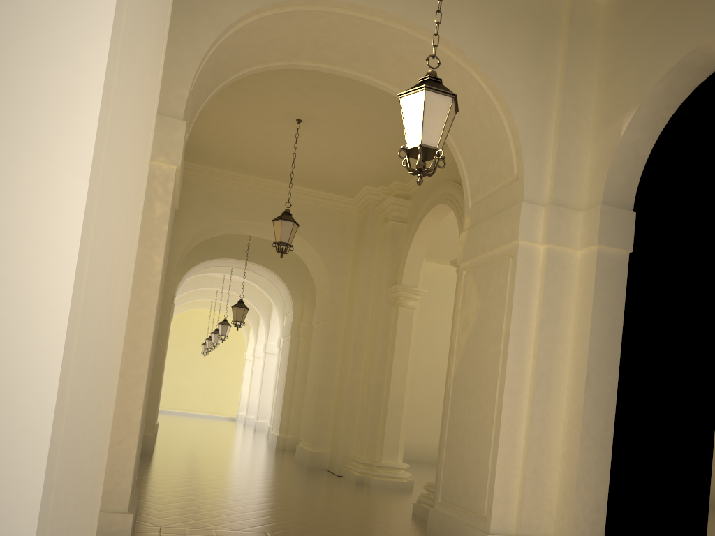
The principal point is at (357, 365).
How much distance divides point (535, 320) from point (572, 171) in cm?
172

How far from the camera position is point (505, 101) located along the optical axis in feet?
21.8

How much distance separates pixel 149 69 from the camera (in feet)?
6.72

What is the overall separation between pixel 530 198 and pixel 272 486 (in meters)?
6.71

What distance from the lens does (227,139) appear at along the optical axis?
12.2 m

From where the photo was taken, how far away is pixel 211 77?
6470 mm

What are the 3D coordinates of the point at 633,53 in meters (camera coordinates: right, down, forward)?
(2.85, -3.23, 6.32)

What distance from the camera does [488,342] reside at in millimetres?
6993

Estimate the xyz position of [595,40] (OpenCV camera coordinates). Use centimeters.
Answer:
(268, -367, 689)

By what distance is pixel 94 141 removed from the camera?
1200mm

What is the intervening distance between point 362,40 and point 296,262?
1254cm

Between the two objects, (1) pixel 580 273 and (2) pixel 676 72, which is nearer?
(2) pixel 676 72

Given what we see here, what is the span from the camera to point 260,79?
9788 mm

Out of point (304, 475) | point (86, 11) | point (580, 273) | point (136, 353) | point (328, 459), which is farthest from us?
point (328, 459)

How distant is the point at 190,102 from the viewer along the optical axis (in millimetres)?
6121

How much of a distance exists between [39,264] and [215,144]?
1241cm

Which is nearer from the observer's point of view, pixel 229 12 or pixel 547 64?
pixel 229 12

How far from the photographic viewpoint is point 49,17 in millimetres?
1183

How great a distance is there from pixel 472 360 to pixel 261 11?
4.32m

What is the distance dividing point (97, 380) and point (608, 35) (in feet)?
23.4

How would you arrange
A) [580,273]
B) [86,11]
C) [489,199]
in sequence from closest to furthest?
[86,11] → [580,273] → [489,199]

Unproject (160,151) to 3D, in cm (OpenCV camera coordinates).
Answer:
(-178, -194, 553)

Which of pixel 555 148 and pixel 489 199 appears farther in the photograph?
pixel 489 199
